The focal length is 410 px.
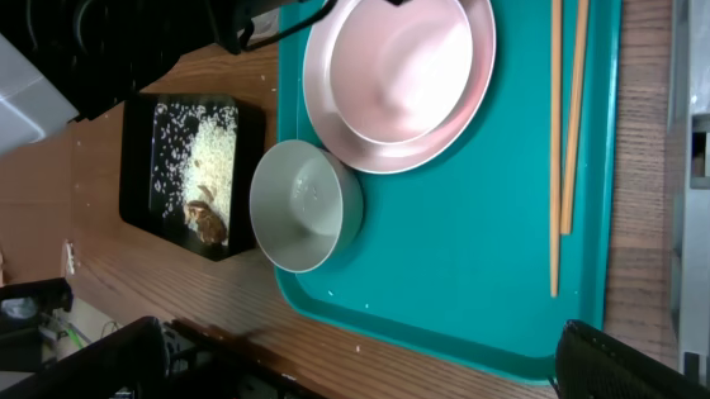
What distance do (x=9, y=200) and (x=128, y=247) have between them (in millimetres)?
290

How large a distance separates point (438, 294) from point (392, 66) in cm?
19.7

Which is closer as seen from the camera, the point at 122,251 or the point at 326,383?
the point at 326,383

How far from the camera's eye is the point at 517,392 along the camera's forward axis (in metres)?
0.305

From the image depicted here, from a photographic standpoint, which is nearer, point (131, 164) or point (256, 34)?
point (256, 34)

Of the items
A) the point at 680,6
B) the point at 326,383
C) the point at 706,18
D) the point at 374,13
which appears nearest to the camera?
the point at 706,18

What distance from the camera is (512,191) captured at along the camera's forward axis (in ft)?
0.986

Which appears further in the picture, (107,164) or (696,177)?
(107,164)

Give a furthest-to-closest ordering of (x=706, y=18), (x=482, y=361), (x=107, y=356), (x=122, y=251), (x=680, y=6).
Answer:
(x=122, y=251) > (x=482, y=361) > (x=680, y=6) > (x=706, y=18) > (x=107, y=356)

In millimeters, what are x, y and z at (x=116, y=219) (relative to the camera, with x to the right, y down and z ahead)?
(-412, 35, 710)

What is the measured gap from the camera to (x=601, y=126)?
0.259 metres

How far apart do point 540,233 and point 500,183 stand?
0.046m

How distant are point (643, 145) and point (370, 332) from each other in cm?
25.2

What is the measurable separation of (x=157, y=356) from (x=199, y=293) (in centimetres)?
49.8

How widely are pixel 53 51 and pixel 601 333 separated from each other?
0.645 feet

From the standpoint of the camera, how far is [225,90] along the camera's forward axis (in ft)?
1.676

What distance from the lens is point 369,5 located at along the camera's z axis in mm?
354

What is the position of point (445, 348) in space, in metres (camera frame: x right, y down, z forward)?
(0.072, 0.118, 0.327)

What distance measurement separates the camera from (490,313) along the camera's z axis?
0.314m

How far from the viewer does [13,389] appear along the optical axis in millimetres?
64

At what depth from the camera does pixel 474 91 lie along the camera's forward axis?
0.296 metres

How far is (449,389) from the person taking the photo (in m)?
0.338

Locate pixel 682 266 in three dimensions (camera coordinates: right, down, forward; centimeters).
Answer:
(13.3, 2.7, 16.4)
